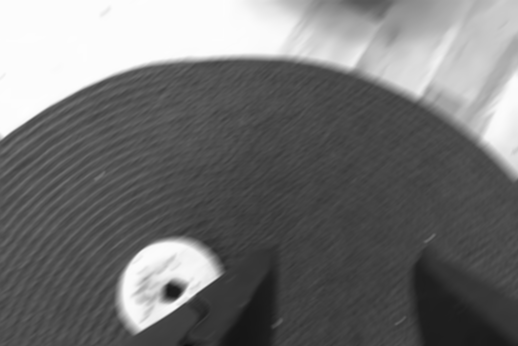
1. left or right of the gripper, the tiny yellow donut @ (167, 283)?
Left.
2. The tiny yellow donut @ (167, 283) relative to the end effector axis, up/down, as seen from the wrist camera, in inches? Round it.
2 inches down.
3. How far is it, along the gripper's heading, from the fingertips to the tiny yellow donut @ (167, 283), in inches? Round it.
~3 inches.
